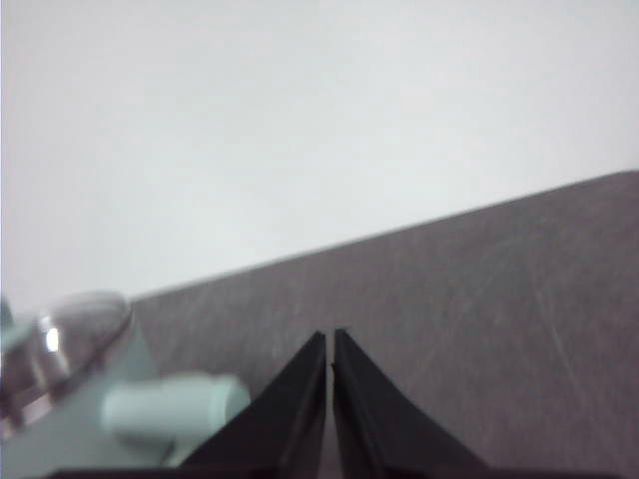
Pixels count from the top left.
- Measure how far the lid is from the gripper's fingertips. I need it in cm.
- Around 27.0 centimetres.
